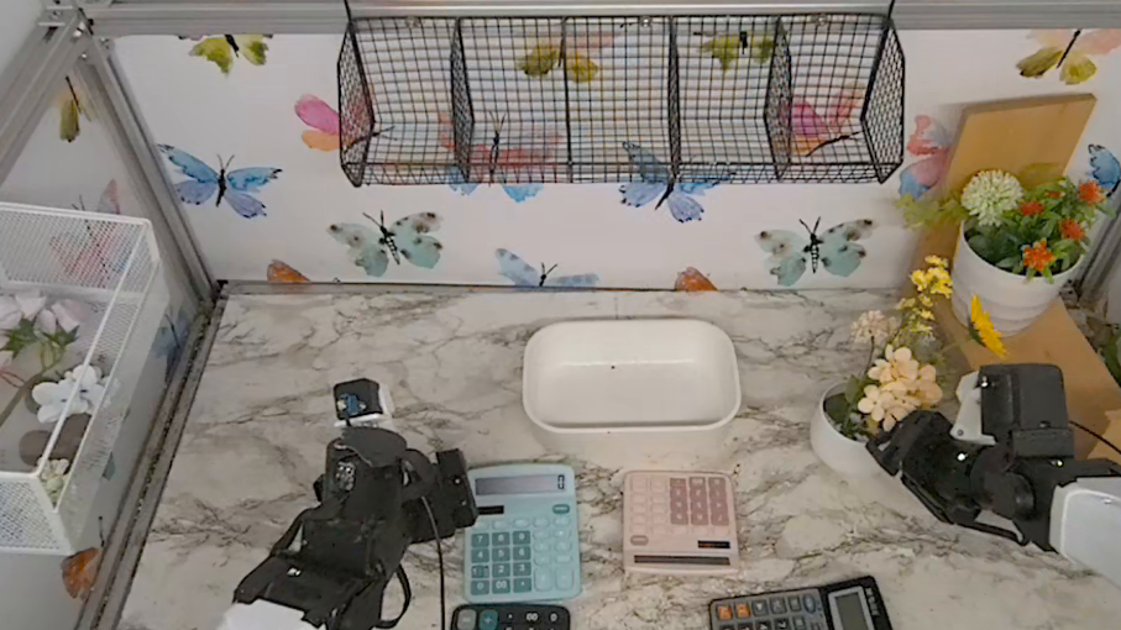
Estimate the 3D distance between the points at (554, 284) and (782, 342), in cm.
31.5
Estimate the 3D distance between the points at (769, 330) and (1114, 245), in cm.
45.2
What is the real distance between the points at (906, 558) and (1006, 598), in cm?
10.4
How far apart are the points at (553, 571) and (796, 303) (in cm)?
50.4
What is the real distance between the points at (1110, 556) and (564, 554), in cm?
52.2
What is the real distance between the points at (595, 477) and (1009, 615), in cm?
45.1
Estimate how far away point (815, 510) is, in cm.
102.5
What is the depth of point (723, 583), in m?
0.96
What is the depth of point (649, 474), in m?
1.05
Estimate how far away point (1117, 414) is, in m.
0.83
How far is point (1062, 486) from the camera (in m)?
0.66
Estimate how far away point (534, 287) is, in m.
1.27
